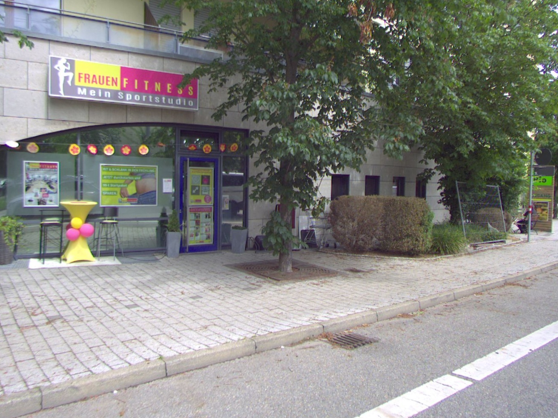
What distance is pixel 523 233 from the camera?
17.2m

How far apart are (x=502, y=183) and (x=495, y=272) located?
9045mm

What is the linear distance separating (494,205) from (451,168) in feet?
19.0

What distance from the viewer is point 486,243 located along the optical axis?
12792 mm

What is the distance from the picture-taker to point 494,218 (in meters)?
16.4

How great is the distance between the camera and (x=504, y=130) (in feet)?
39.9

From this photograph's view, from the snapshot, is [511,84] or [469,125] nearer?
[511,84]

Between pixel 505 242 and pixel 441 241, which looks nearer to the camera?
pixel 441 241

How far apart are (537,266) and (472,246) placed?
259 cm

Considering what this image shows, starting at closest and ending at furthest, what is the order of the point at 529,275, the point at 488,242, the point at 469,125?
the point at 529,275 → the point at 469,125 → the point at 488,242

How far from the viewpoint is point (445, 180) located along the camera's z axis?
1306cm

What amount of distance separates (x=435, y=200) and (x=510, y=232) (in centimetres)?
443

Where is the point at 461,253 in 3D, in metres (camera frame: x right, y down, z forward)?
(5.27, 1.14, 11.27)

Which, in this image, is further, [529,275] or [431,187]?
[431,187]

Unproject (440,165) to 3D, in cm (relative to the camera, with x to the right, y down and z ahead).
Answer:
(517, -123, 1229)

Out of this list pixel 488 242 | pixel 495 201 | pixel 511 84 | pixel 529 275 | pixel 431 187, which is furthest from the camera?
pixel 495 201

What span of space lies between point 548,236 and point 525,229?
2427 mm

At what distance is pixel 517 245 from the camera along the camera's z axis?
42.9 feet

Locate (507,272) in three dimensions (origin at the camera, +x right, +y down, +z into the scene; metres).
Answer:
(4.91, 1.23, 8.55)

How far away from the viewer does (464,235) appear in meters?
11.9

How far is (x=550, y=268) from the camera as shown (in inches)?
374

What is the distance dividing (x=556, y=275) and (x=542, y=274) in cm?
25

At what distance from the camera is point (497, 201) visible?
17.0m
